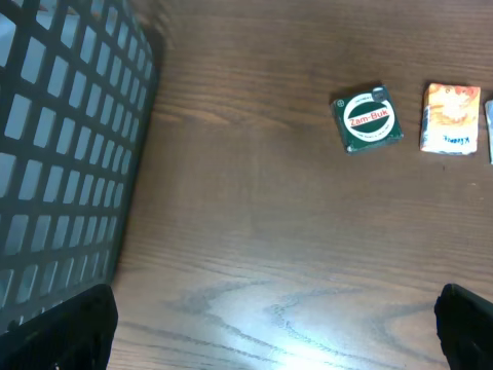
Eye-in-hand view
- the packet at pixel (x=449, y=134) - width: 6 cm
